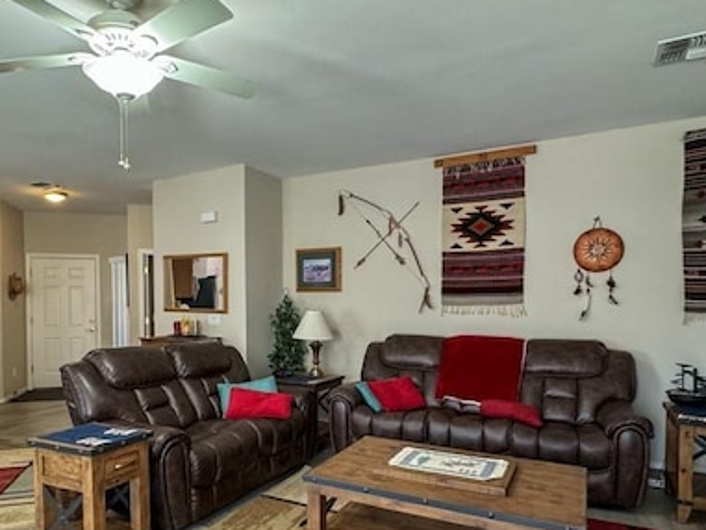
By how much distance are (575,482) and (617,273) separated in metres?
2.17

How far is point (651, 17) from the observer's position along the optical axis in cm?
240

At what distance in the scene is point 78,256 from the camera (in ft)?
22.6

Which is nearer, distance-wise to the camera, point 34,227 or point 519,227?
point 519,227

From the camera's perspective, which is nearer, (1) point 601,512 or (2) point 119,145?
(1) point 601,512

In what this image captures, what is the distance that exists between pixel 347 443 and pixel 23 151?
12.2 ft

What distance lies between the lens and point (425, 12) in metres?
2.27

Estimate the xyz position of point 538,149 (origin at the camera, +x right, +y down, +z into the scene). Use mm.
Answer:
(1509, -918, 4177)

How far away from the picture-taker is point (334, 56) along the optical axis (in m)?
2.66

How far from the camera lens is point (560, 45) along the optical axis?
262 centimetres

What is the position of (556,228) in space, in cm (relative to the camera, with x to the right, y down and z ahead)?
(165, -26, 407)

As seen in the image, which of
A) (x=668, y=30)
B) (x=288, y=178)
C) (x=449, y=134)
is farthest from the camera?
(x=288, y=178)

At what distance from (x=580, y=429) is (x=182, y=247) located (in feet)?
12.9

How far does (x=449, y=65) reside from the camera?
2798 mm

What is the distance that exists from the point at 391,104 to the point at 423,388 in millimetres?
2145

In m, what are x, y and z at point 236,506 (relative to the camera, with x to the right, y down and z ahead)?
(-0.74, 1.53, 2.81)

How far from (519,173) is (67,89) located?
3.40 m

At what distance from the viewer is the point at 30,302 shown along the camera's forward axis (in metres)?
6.52

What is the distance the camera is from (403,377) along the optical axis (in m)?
3.86

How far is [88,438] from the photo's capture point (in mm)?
2156

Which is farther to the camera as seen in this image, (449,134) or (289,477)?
(449,134)

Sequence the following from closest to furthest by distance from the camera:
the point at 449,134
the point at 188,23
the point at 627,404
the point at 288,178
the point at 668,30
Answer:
1. the point at 188,23
2. the point at 668,30
3. the point at 627,404
4. the point at 449,134
5. the point at 288,178

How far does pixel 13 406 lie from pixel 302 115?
5102 mm
